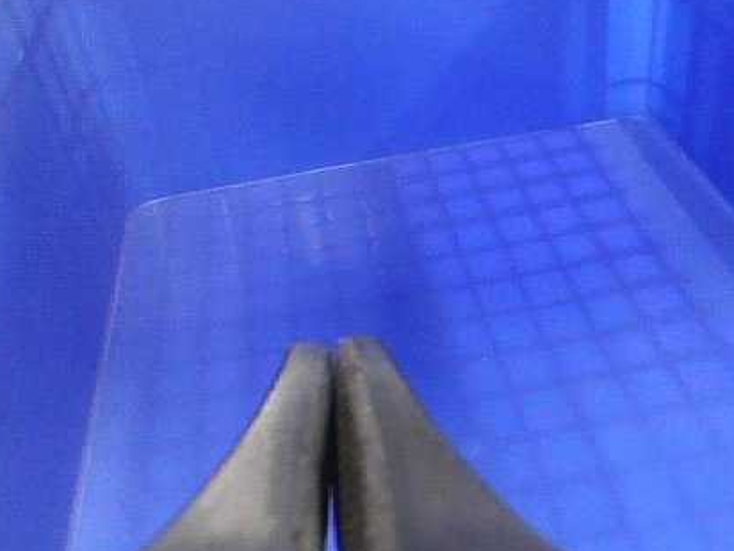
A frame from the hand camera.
From where this photo was taken, how far away is point (651, 120)?
47.9 cm

Distance from point (549, 423) to point (375, 279)?
11.3 cm

What depth does the camera see point (120, 305) at?
42.0 cm

Estimate, in the real 3D scene, the distance from point (120, 305) to point (702, 106).
29.9 cm

Which lies at the greater depth: point (95, 298) or point (549, 423)?
Point (95, 298)

Distance, point (651, 120) to point (391, 286)?
18.3 cm

Camera distance of point (391, 286)?
41.1 cm

